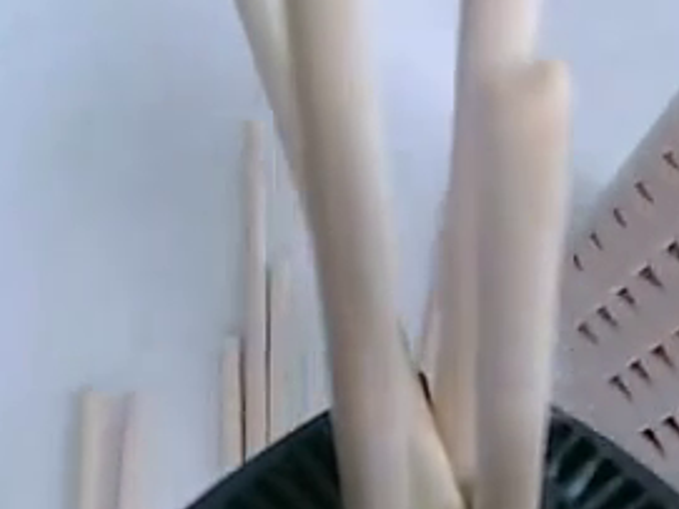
1. From where this photo was taken, how far away is the spot at (146, 63)?
13.5 inches
2. Looking at this photo, is the spot at (387, 58) farther from the camera than the spot at (18, 437)? Answer yes or no.
yes
3. The spot at (129, 254) — depth?
12.6 inches
4. Range to the spot at (246, 297)?
12.6 inches
5. How far is the spot at (88, 364) from me, looking through this camera?
12.1 inches
